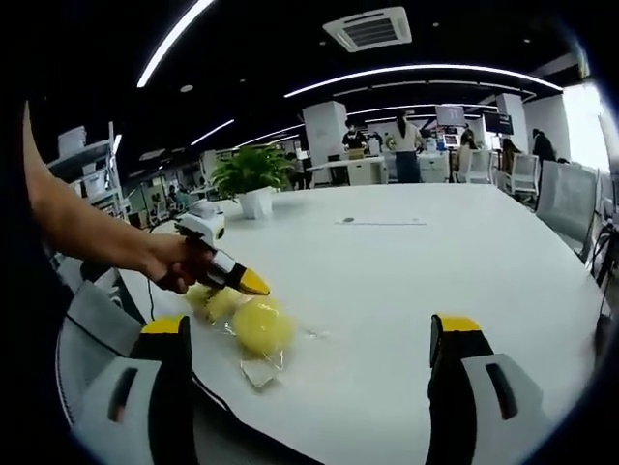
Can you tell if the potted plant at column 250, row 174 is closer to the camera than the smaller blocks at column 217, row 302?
no

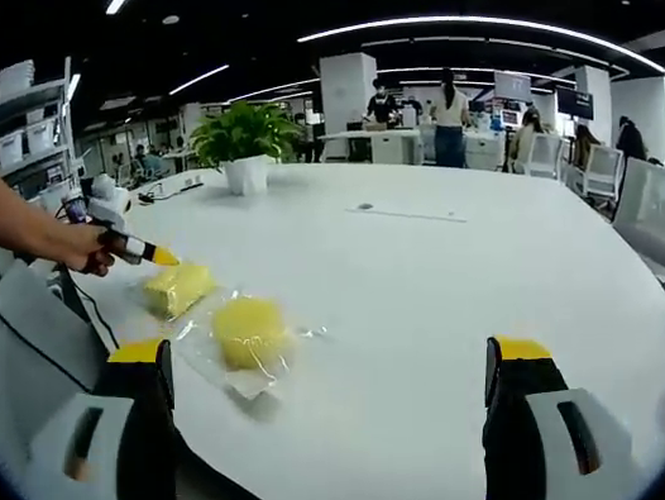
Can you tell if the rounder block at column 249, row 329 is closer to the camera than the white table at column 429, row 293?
yes

